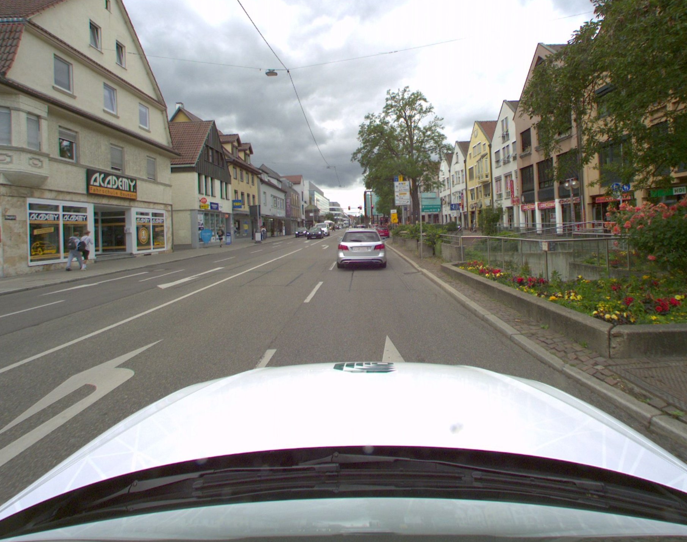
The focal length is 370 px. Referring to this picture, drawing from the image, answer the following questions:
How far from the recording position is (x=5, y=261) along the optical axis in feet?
47.1

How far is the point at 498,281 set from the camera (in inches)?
284

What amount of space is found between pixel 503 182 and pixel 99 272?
1686 inches

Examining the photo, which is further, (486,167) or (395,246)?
(486,167)

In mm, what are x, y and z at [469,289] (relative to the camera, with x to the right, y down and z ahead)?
(2778, 387, 8054)

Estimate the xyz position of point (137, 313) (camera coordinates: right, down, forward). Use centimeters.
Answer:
(-378, 74, 710)

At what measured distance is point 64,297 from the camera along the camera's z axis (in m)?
9.89

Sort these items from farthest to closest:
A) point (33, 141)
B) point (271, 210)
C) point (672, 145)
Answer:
point (271, 210)
point (33, 141)
point (672, 145)

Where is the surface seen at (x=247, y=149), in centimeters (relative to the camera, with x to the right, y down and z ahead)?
(-1171, -1470, 4405)

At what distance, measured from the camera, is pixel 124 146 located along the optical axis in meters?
21.0

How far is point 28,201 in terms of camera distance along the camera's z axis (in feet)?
49.8

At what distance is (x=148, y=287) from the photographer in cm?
1054

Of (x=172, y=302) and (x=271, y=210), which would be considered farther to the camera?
(x=271, y=210)

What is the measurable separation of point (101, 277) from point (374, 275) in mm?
10753

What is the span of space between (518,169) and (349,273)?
95.7ft

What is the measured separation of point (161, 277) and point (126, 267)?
19.5ft

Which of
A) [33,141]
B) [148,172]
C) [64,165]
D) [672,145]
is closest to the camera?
[672,145]

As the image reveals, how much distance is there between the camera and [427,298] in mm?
7807

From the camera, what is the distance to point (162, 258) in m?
22.2

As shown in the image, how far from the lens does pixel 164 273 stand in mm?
14392

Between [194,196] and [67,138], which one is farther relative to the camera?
[194,196]

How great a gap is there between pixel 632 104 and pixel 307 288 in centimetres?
732

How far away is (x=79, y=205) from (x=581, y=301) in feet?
68.0
